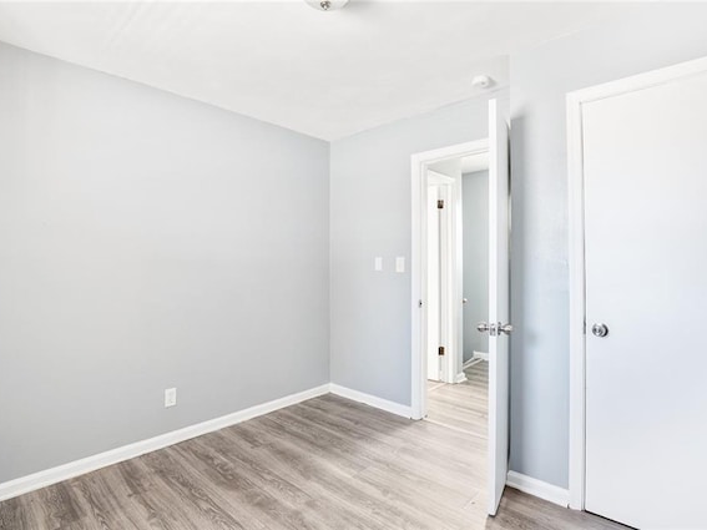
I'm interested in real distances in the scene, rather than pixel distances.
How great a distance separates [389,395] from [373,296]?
2.88 feet

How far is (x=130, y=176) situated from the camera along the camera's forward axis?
7.92 ft

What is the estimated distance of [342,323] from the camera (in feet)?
12.0

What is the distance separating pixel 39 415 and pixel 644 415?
3.13 metres

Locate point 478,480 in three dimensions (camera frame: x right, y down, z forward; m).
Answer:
(0.73, 1.26, 2.22)

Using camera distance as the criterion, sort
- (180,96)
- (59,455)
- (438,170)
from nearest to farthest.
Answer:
(59,455) → (180,96) → (438,170)

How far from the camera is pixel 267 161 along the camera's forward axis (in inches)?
126

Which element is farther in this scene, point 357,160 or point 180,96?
point 357,160

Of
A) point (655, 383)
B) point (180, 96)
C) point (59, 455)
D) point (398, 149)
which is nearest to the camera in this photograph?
point (655, 383)

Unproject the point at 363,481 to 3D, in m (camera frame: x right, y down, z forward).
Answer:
(0.06, 1.27, 2.19)

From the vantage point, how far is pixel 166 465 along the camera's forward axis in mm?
2320

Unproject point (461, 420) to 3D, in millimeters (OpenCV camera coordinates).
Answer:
(875, 1262, 3067)

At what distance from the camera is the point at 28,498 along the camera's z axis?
6.40 ft

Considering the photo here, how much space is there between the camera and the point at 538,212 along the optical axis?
6.97 feet

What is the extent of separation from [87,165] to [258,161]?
1254 millimetres

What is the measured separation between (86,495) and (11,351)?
2.91 feet

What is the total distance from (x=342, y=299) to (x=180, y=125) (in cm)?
203

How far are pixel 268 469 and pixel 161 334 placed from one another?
1.16 metres

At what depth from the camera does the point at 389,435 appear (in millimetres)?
2793

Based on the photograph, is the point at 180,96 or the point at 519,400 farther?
the point at 180,96

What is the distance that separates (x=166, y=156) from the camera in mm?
2583

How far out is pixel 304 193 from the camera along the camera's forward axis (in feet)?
11.5

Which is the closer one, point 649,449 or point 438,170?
point 649,449
